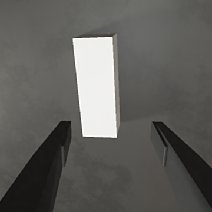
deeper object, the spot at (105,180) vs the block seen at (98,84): the spot at (105,180)
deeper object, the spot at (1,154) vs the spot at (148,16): the spot at (1,154)
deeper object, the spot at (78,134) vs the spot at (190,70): the spot at (78,134)
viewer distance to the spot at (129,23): 28.1cm
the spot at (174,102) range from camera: 30.9cm
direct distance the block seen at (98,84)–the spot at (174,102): 10.8cm
